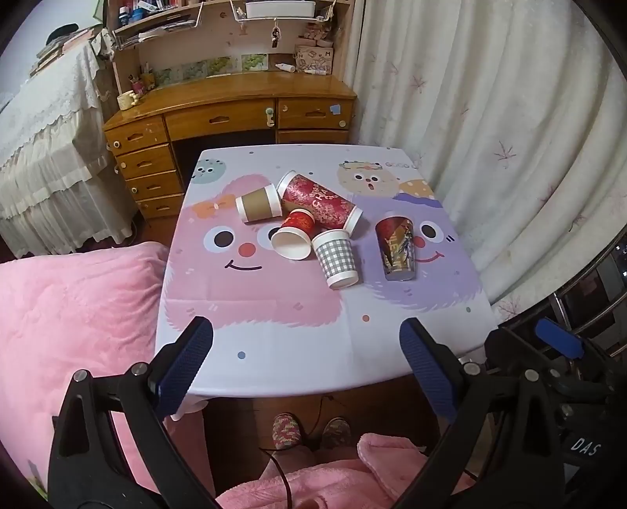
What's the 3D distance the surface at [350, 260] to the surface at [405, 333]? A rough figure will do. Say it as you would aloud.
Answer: Thirty centimetres
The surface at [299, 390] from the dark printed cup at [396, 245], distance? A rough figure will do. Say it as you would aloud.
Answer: Thirty centimetres
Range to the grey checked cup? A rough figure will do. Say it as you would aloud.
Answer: Forty centimetres
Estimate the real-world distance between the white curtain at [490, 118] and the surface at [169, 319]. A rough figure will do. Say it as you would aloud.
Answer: Seventy-six centimetres
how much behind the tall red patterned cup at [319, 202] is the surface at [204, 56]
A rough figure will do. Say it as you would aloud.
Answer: Fifty-nine centimetres
